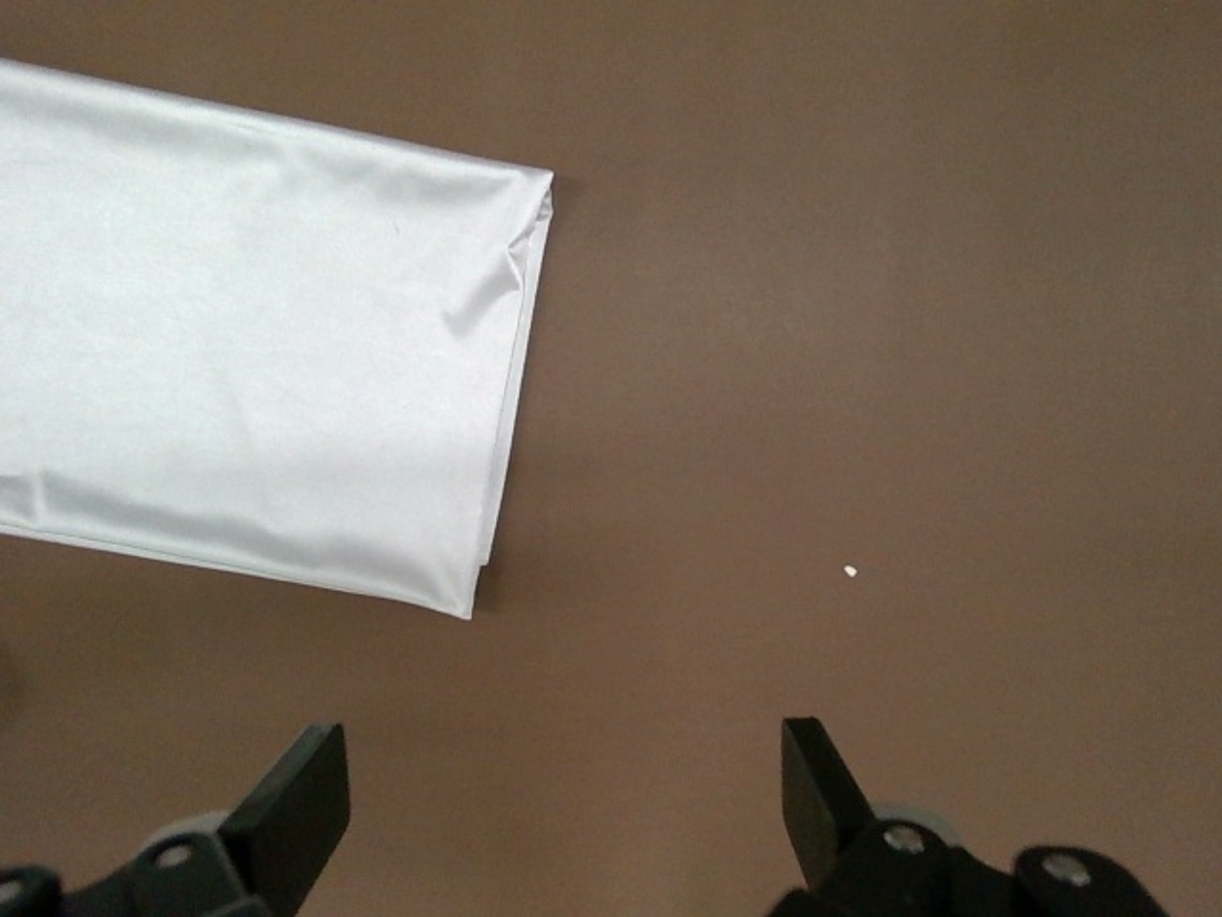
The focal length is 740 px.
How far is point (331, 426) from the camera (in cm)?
57.1
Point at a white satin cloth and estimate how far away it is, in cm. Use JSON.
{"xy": [264, 314], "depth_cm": 56.2}
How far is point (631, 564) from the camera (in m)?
0.592
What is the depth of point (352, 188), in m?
0.551
